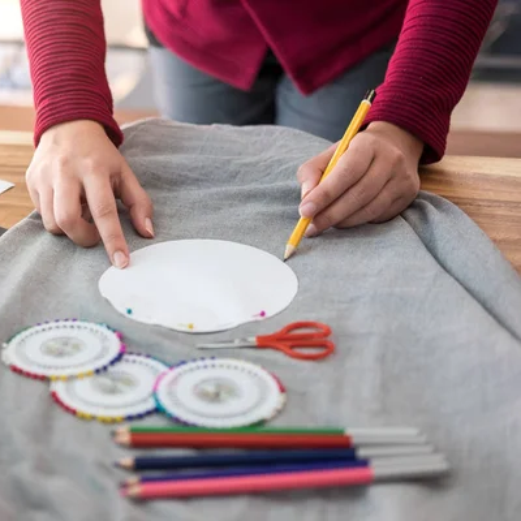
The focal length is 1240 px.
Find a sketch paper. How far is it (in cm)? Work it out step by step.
Pixel: (199, 284)
Opposite edges: (100, 287), (296, 284)
Size in pixels = sqrt((296 - 100)**2 + (287 - 284)**2) = 196 px
Physical size ~ 14.6 cm
Depth = focal length * physical size / size in pixels = 1240 * 14.6 / 196 = 92.4 cm
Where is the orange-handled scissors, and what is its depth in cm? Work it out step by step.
Pixel: (288, 341)
Opposite edges: (198, 345), (330, 340)
Size in pixels = sqrt((330 - 198)**2 + (345 - 340)**2) = 132 px
Physical size ~ 9.0 cm
Depth = focal length * physical size / size in pixels = 1240 * 9.0 / 132 = 84.5 cm
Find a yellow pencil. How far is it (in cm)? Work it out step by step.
Pixel: (331, 166)
Opposite edges: (284, 258), (373, 90)
Size in pixels = sqrt((373 - 284)**2 + (258 - 90)**2) = 190 px
Physical size ~ 15.8 cm
Depth = focal length * physical size / size in pixels = 1240 * 15.8 / 190 = 103.1 cm
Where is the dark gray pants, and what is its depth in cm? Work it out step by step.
Pixel: (265, 95)
Opposite edges: (155, 93), (374, 87)
Size in pixels = sqrt((374 - 155)**2 + (93 - 87)**2) = 219 px
Physical size ~ 24.9 cm
Depth = focal length * physical size / size in pixels = 1240 * 24.9 / 219 = 141.0 cm
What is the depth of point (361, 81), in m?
1.32
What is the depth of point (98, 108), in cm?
112.5
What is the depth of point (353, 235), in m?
1.01
